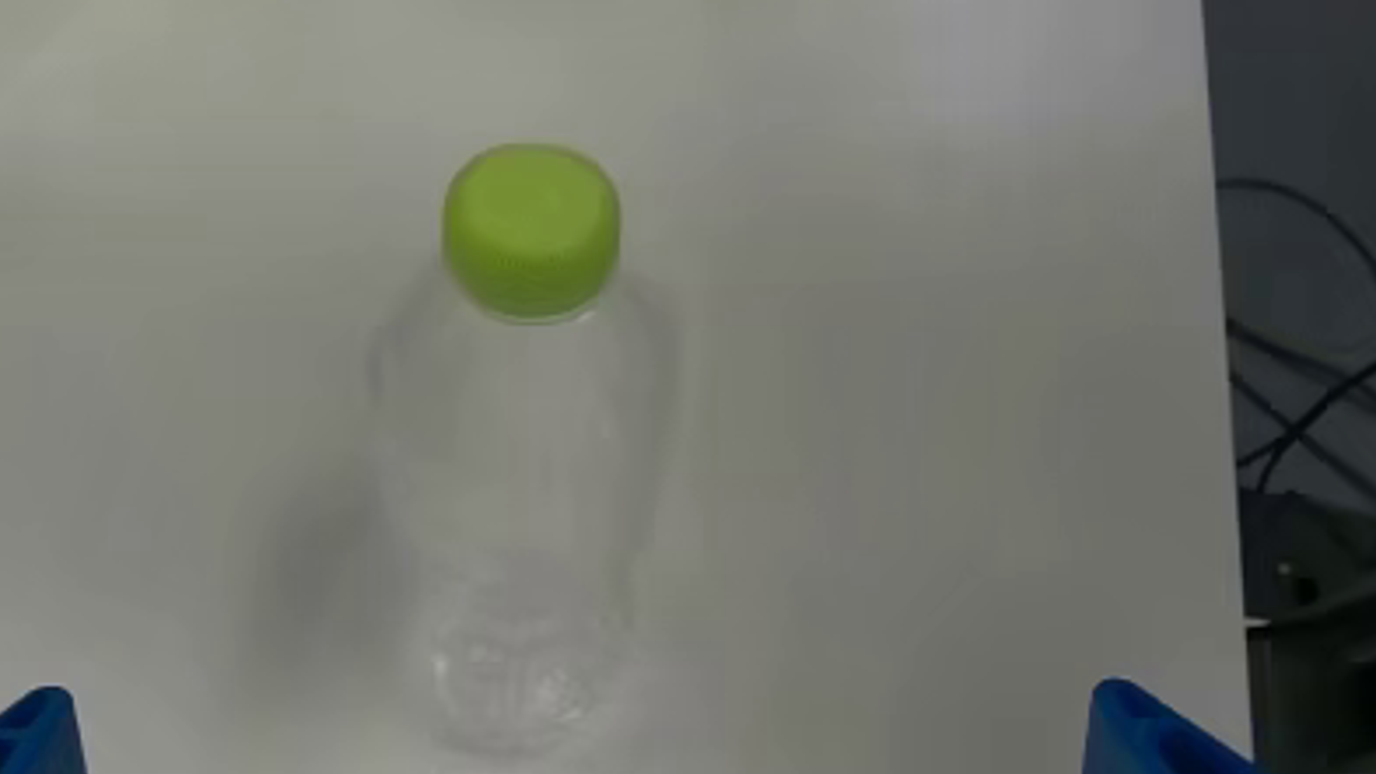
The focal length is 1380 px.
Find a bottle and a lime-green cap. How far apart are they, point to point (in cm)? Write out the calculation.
Bottle: at (519, 415), depth ≈ 25.7 cm
Lime-green cap: at (502, 229), depth ≈ 23.4 cm
Difference across the image ≈ 3.3 cm
Depth difference = 25.7 - 23.4 = 2.3 cm
Straight-line distance = √(difference across the image² + depth difference²) = √(3.3² + 2.3²) = 4.0 cm
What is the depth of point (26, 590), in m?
0.405
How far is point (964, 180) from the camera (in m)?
0.531
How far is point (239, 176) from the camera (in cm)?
50.6
